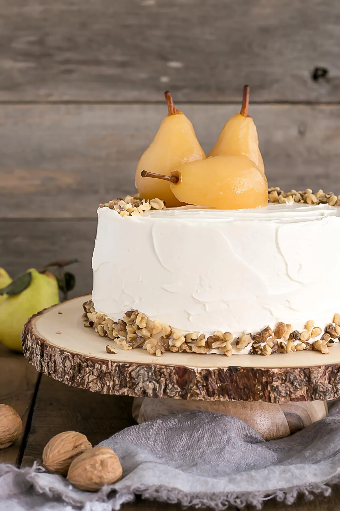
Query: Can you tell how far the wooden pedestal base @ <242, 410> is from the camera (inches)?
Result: It's roughly 27 inches from the lens.
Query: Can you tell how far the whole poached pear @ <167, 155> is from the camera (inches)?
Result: It's roughly 29 inches from the lens.
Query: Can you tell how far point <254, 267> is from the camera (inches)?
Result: It's roughly 26 inches from the lens.
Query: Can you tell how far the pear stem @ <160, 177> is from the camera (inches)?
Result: It's roughly 27 inches from the lens.
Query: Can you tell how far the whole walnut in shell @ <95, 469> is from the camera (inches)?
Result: It's roughly 23 inches from the lens.
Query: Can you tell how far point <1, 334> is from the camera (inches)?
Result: It's roughly 35 inches from the lens.
